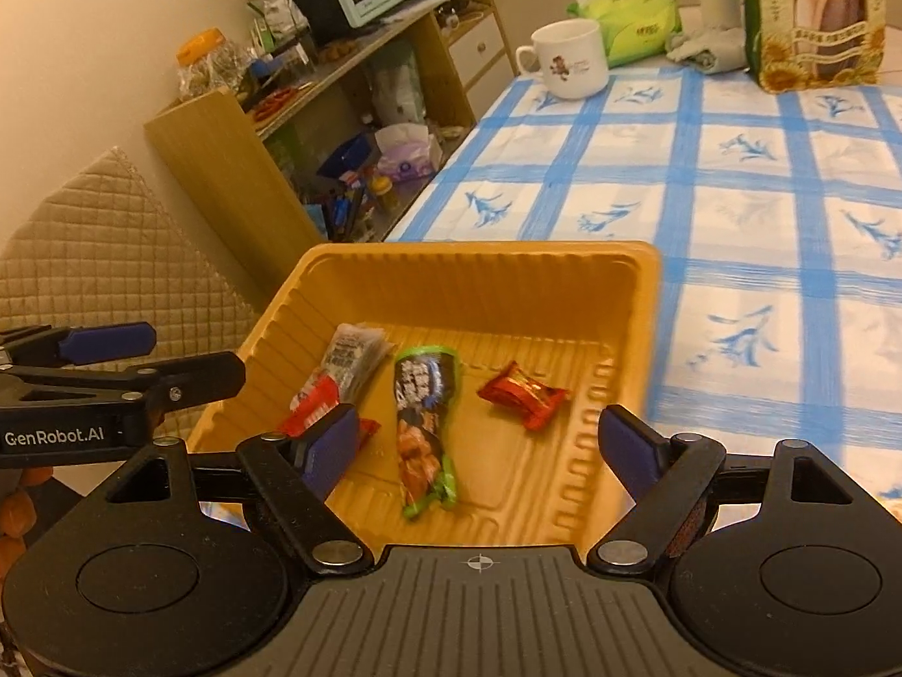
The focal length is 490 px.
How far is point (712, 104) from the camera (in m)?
0.459
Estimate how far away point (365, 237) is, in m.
1.003
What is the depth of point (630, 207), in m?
0.388
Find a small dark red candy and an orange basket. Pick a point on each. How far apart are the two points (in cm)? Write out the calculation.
Small dark red candy: at (511, 387), depth ≈ 28.4 cm
Orange basket: at (569, 311), depth ≈ 30.2 cm
Difference in the image plane ≈ 5.8 cm
Depth difference = 30.2 − 28.4 = 1.8 cm
Distance = √(difference in the image plane² + depth difference²) = √(5.8² + 1.8²) = 6.1 cm
